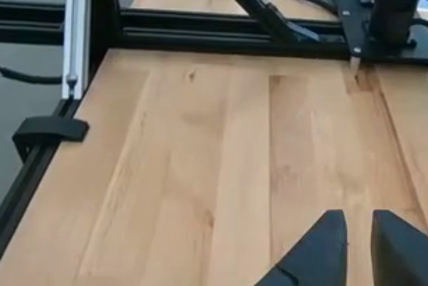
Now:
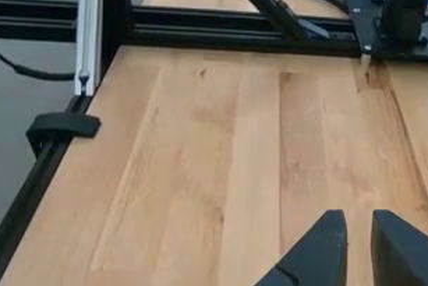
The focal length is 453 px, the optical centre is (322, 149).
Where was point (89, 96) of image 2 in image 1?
[77, 100]
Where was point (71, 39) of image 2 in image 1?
[59, 42]
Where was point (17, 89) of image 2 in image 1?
[3, 93]
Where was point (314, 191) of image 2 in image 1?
[304, 194]
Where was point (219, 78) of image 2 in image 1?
[209, 81]
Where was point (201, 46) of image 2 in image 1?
[190, 49]
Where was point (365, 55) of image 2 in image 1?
[355, 57]
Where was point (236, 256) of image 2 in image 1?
[226, 259]
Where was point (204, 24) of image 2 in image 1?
[193, 27]
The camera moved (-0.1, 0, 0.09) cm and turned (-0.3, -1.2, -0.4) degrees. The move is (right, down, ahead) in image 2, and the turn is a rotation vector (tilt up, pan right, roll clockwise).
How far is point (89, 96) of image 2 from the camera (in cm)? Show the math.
Match in image 1: (77, 100)
Lens distortion: small
Without the rotation = (77, 100) rotated by (0.3, 1.2, 0.4) degrees = (89, 96)
Shift in x = 89 - 89 = 0 px, too small to triangulate
Depth: about 47.8 cm
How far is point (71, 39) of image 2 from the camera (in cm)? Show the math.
Match in image 1: (59, 42)
Lens distortion: small
Without the rotation = (59, 42) rotated by (0.3, 1.2, 0.4) degrees = (72, 39)
Shift in x = 72 - 71 = 1 px, too small to triangulate
Depth: about 55.0 cm
